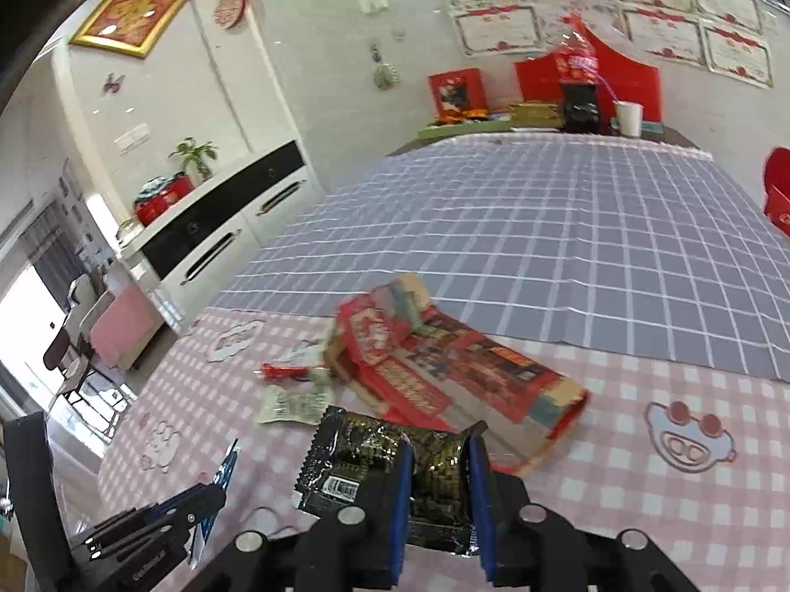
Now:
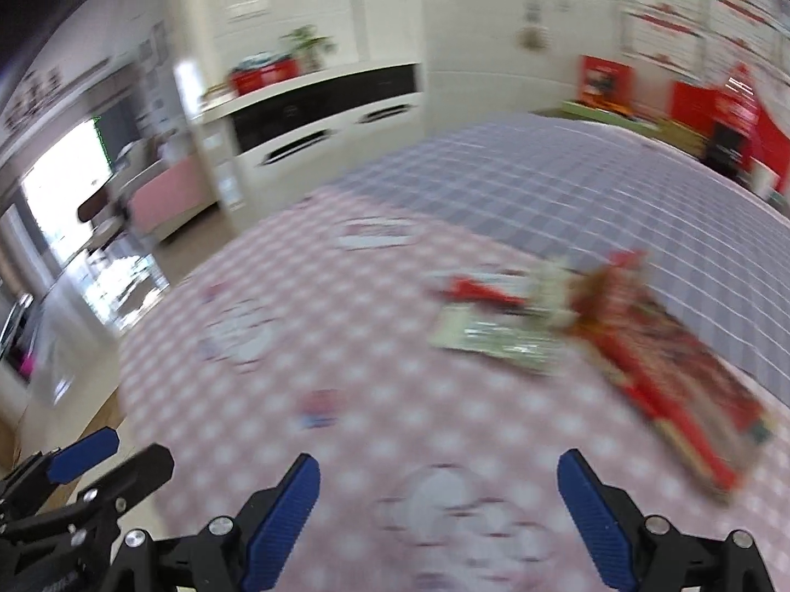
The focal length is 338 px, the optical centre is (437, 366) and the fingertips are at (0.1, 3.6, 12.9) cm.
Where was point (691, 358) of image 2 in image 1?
[459, 362]
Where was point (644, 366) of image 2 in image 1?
[401, 389]
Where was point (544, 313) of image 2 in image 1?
[314, 374]
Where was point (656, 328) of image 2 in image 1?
[425, 345]
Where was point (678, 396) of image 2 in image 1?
[436, 406]
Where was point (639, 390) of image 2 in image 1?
[394, 414]
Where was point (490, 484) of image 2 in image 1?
[285, 516]
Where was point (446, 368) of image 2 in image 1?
[264, 438]
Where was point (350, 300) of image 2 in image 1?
[216, 403]
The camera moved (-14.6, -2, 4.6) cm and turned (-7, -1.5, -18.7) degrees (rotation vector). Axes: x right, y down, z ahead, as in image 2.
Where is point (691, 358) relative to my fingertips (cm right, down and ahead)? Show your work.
Match in image 1: (459, 362)
Lens distortion: too large to triangulate
Depth by eye ~ 18.0 cm
Right of the camera ~ 17.0 cm
Down from the camera ~ -0.5 cm
From the fingertips = (right, down, depth) - fingertips = (17.0, -0.5, 18.0) - (0.1, 3.6, 12.9) = (16.9, -4.1, 5.1) cm
Between the fingers? no
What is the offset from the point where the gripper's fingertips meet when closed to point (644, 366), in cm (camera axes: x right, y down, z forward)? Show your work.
Match in image 1: (401, 389)
Lens distortion: too large to triangulate
Depth by eye ~ 18.0 cm
Right of the camera ~ 12.7 cm
Down from the camera ~ 0.0 cm
From the fingertips = (right, down, depth) - fingertips = (12.7, 0.0, 18.0) - (0.1, 3.6, 12.9) = (12.6, -3.6, 5.1) cm
Between the fingers? no
